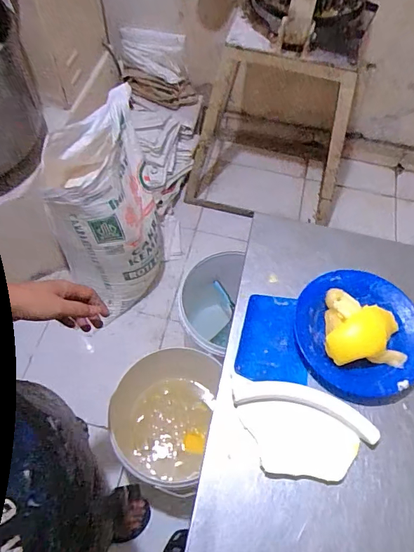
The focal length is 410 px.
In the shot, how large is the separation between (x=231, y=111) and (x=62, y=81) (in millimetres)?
777

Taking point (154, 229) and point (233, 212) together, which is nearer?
point (154, 229)

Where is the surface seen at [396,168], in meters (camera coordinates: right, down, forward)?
(0.880, -0.496, 1.899)

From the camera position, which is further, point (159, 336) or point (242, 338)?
point (159, 336)

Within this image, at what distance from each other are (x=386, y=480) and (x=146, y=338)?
114.5 centimetres

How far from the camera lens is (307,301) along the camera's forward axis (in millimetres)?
534

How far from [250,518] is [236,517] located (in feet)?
0.049

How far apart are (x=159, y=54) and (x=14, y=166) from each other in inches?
31.86

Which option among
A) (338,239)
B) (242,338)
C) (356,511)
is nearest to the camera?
(356,511)

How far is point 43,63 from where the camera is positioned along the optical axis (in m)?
1.275

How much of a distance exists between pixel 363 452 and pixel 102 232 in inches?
32.79

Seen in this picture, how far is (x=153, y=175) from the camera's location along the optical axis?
1.602 m

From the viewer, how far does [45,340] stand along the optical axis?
1.502 m

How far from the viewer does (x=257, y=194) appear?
1.860m

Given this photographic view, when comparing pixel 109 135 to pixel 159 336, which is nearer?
pixel 109 135

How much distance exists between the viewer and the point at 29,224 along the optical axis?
1.202 meters

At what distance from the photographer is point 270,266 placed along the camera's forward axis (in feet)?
1.898

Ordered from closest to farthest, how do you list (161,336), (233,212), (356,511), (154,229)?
(356,511) → (154,229) → (161,336) → (233,212)

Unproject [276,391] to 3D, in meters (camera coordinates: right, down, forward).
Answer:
(0.080, 0.134, 0.476)

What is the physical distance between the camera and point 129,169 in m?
1.187

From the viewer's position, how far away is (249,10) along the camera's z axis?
49.24 inches

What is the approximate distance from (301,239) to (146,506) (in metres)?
0.965

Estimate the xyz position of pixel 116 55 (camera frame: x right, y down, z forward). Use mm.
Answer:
(-368, -898, 1673)
